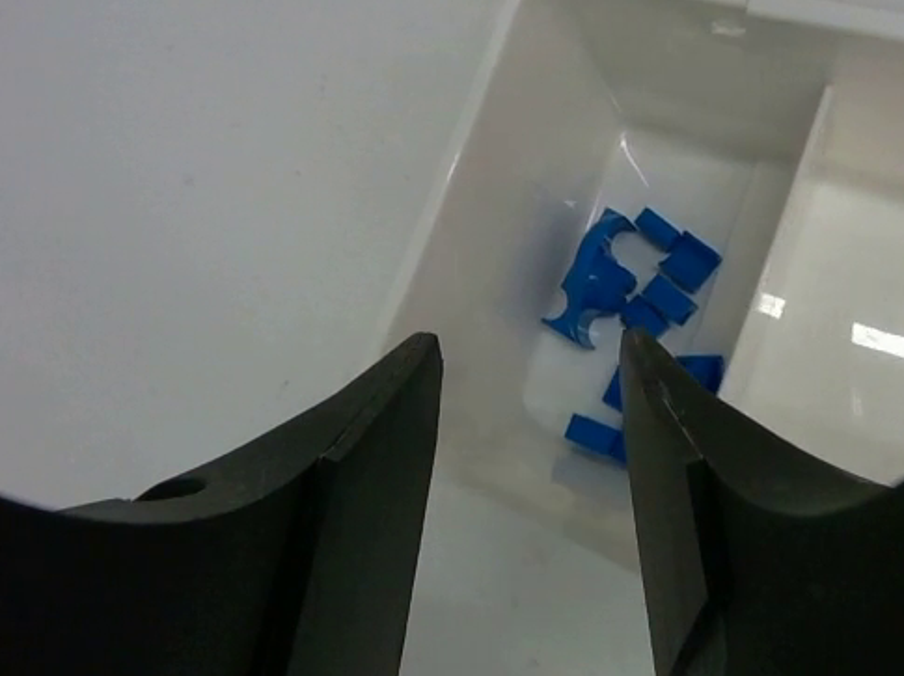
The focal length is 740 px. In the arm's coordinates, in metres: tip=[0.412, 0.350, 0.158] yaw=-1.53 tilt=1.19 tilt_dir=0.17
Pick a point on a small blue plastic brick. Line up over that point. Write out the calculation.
Small blue plastic brick: at (690, 263)
Where the gripper would land: (648, 400)
Error right in the image ≈ 0.019 m
Error up in the image ≈ 0.046 m
Image right, in the arm's axes = (cos(yaw), sin(yaw)) = (cos(-1.53), sin(-1.53)) = (0.041, -0.999)
Image up, in the arm's axes = (-sin(yaw), cos(yaw)) = (0.999, 0.041)
Move = error right × image right + error up × image up = 0.019 × (0.041, -0.999) + 0.046 × (0.999, 0.041) = (0.047, -0.017) m
New position = tip + move = (0.412, 0.350) + (0.047, -0.017) = (0.459, 0.333) m
Length of the move = √(0.047² + (-0.017)²) = 0.050 m
Lined up already (within 0.02 m)? 0.050 ≥ 0.02, so no
